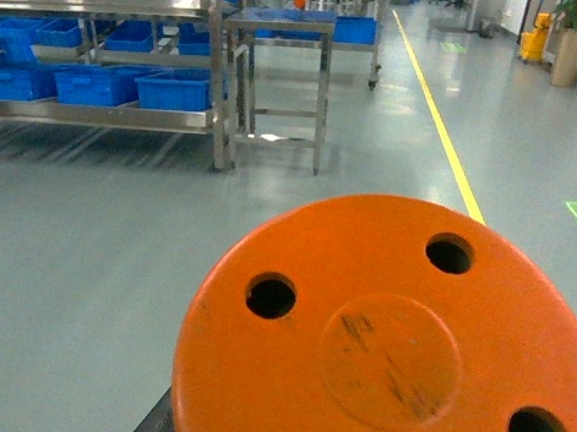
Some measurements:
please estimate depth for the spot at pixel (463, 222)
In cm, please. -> 9.2
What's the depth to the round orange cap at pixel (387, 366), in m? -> 0.075
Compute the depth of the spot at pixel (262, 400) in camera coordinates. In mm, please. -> 73
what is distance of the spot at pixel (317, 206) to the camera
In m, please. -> 0.097
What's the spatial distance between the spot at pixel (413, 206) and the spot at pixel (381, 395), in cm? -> 3.5
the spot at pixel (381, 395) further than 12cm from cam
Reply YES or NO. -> NO
